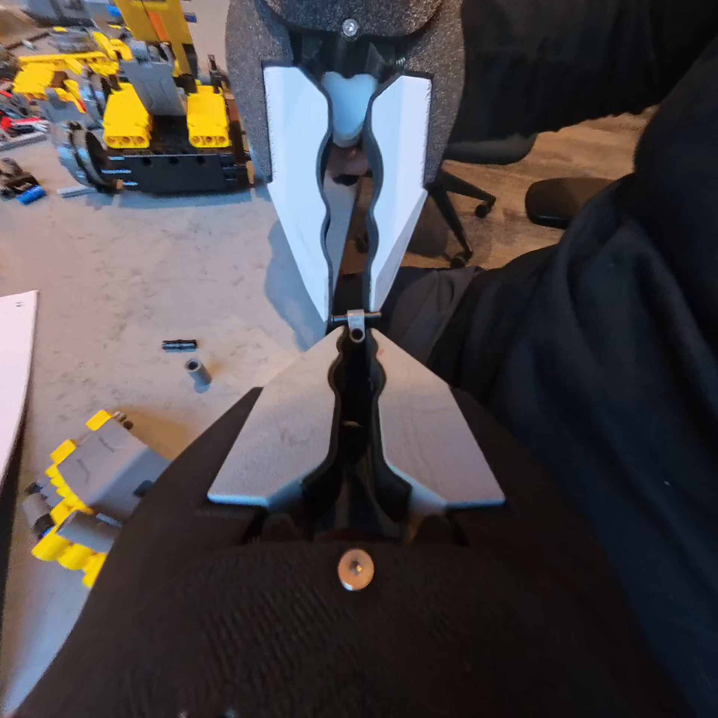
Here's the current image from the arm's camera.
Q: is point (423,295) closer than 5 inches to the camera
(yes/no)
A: No.
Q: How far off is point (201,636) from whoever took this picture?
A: About 1.7 inches.
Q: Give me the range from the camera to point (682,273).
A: About 4.8 inches.
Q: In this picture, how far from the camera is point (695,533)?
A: About 3.9 inches.
